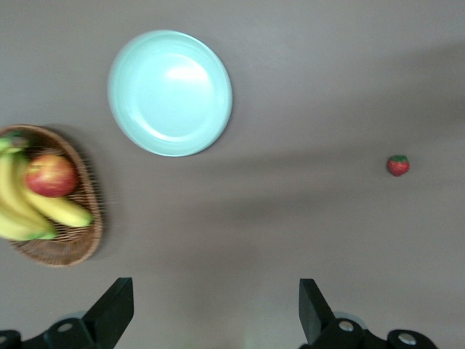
**Question:** Width of the plate at (x=170, y=92) greater than 13 centimetres? Format: JSON
**Answer:** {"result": true}

**Question:** Let me know the depth of the plate at (x=170, y=92). Answer in centimeters. Format: JSON
**Answer:** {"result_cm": 47.5}

**Question:** How much is the distance from the plate at (x=170, y=92) to the strawberry at (x=397, y=163)? Answer in centimeters. Format: JSON
**Answer:** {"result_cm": 40.1}

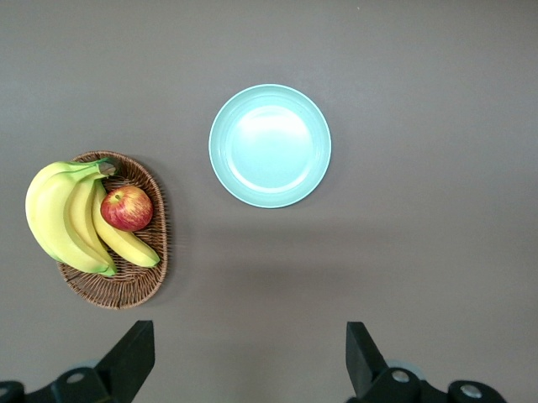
**Question:** Let me know the depth of the plate at (x=270, y=136). Answer in centimeters. Format: JSON
**Answer:** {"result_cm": 54.0}

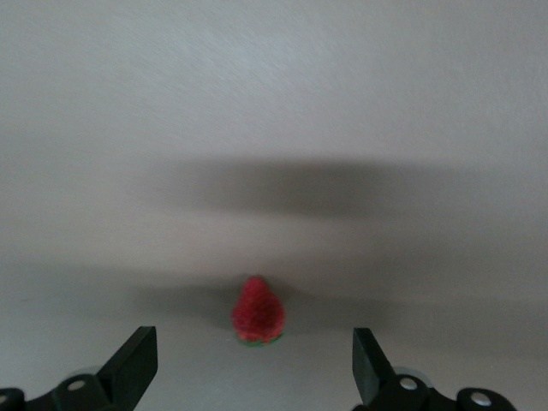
**Question:** Let me know the depth of the strawberry at (x=258, y=312). Answer in centimeters. Format: JSON
**Answer:** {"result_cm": 19.1}

